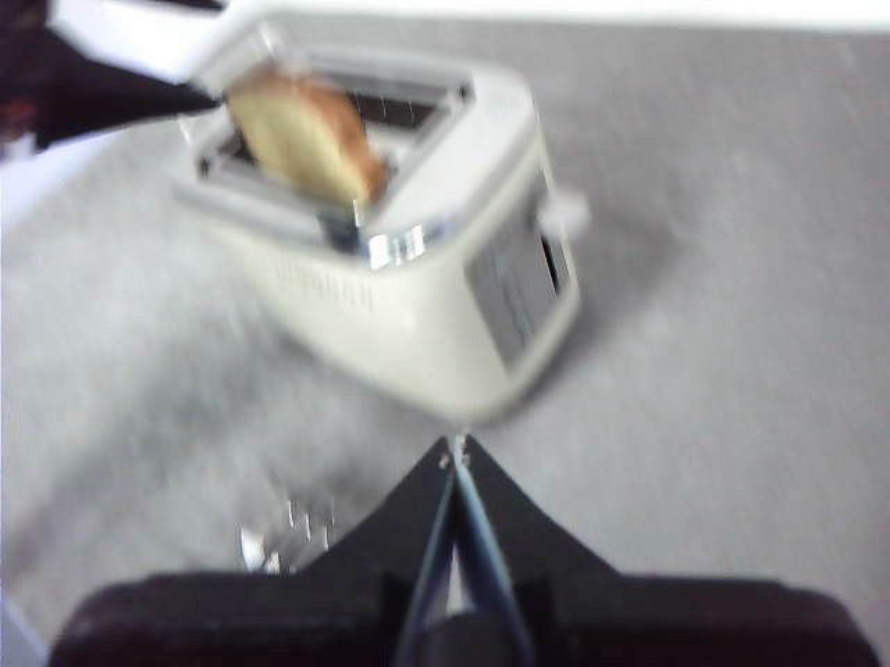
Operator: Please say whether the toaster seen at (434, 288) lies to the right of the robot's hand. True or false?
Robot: false
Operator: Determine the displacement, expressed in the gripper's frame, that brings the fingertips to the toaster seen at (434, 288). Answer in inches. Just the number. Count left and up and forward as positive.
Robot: (0.5, -1.0, 8.3)
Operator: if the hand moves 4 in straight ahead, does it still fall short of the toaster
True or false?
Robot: true
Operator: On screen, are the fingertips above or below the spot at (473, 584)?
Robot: above
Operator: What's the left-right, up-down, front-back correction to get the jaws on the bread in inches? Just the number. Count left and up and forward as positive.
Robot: (3.4, 2.0, 10.2)
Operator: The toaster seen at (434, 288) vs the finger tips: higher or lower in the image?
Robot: higher
